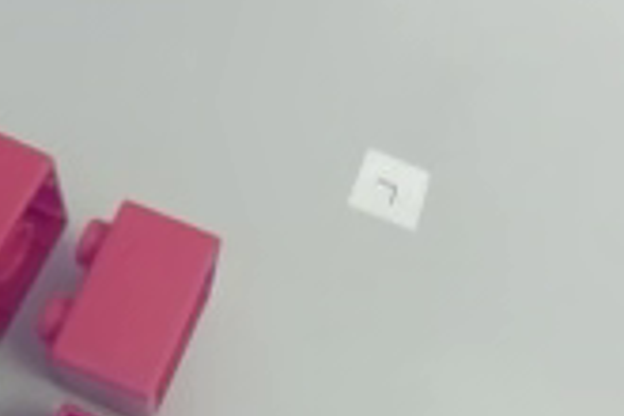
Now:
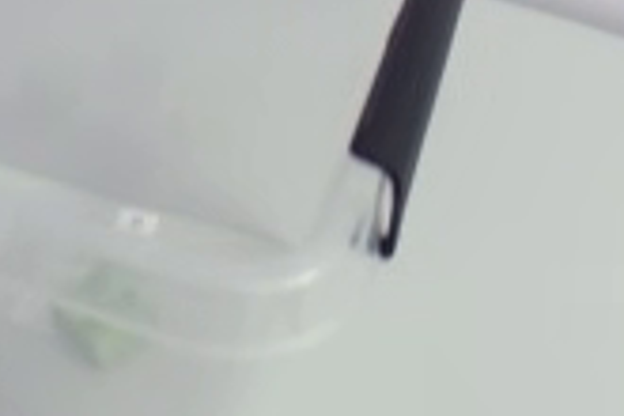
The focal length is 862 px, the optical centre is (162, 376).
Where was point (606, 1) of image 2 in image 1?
out of view
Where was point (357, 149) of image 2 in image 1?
out of view
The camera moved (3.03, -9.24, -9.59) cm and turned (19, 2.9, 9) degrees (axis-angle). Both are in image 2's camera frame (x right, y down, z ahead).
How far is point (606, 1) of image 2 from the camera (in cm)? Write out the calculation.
Match in image 1: out of view, so can't triangulate
Depth ≈ 48.3 cm
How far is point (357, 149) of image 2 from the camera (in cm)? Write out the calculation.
Match in image 1: out of view, so can't triangulate
Depth ≈ 16.8 cm
